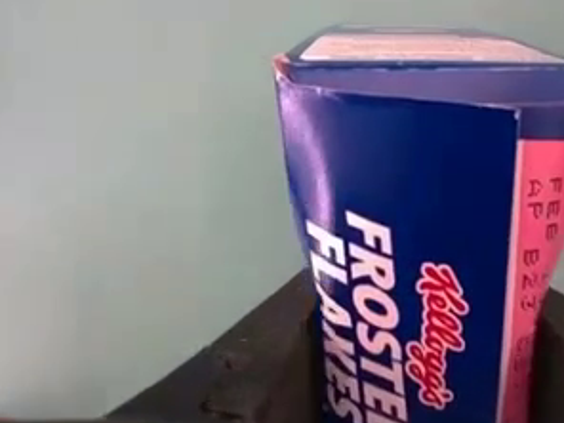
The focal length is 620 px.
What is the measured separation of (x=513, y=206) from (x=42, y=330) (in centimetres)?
23.2

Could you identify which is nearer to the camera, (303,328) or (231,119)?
(303,328)

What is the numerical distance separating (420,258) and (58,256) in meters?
0.21

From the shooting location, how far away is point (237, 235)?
24.1cm

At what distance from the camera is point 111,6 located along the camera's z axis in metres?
0.23

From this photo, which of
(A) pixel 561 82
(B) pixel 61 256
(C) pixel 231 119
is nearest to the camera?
(A) pixel 561 82

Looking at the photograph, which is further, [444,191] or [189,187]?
[189,187]

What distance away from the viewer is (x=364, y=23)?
0.22 m

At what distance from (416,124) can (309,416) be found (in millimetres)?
44

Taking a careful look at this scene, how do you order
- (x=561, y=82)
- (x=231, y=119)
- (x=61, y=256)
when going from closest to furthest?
1. (x=561, y=82)
2. (x=231, y=119)
3. (x=61, y=256)

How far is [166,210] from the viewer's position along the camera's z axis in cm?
24.4

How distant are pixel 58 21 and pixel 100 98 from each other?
32mm

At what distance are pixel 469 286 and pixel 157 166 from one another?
0.598 feet

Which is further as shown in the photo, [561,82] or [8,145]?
[8,145]

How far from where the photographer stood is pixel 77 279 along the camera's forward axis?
25.5cm

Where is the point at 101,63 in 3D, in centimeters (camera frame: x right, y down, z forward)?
(-6.6, -5.5, 23.8)

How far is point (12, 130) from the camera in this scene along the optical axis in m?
0.25

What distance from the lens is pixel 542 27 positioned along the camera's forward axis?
20.8 centimetres

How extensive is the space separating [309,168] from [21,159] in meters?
0.20

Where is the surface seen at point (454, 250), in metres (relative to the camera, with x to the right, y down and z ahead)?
(0.021, 0.005, 0.074)

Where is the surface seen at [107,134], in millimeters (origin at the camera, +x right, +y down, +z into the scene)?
(-65, -29, 242)

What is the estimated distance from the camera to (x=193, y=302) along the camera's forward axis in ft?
0.81

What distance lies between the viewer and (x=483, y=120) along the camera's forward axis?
6.7 centimetres
